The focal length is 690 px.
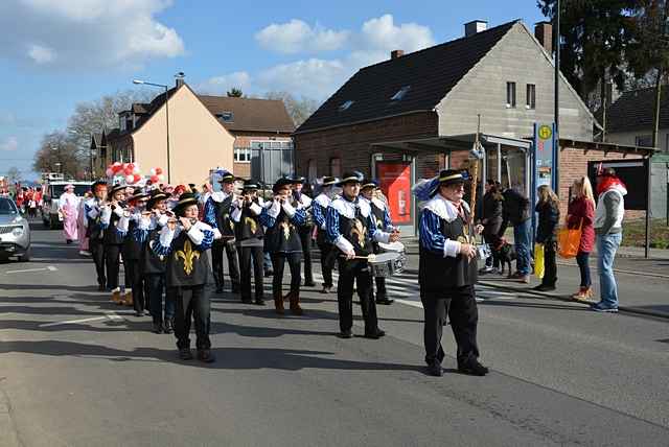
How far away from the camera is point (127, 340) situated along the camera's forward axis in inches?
314

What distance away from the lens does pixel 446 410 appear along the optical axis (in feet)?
17.3

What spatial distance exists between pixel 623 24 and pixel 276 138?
129ft

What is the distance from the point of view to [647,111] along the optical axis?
50875 mm

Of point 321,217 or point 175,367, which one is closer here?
point 175,367

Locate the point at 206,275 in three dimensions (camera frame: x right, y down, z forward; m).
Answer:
(-1.30, 0.52, 6.97)

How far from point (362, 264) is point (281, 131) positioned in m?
64.4

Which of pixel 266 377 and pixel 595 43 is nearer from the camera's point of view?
pixel 266 377

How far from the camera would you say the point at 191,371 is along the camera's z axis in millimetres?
6574

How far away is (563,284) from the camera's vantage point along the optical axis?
38.7 ft

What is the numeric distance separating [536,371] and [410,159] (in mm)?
15229

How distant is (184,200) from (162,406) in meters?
2.21

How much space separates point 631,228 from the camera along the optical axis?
22.5 meters

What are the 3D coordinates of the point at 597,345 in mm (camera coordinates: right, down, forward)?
(2806, 1300, 7359)

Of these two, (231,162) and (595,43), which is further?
(231,162)

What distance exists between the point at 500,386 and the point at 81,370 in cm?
396

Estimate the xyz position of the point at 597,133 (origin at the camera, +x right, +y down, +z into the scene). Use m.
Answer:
(14.88, -5.12, 39.03)

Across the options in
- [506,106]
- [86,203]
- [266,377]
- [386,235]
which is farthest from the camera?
[506,106]

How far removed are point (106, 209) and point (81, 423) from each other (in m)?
5.80

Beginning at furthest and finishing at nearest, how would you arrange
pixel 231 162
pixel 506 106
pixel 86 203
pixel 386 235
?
pixel 231 162
pixel 506 106
pixel 86 203
pixel 386 235

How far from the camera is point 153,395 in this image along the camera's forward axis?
582 centimetres

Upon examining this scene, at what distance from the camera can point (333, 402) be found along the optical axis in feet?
18.1

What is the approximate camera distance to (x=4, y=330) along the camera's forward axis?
8.70 meters
